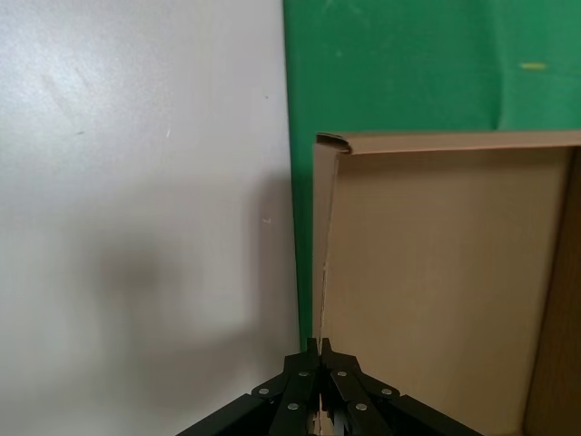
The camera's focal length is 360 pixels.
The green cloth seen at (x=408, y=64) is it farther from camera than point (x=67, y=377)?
yes
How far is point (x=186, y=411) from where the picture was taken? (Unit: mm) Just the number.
258
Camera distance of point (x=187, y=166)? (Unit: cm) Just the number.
23.9
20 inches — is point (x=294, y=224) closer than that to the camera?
yes
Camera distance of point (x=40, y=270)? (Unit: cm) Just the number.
20.9
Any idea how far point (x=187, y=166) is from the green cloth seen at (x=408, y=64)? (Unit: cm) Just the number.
22.4
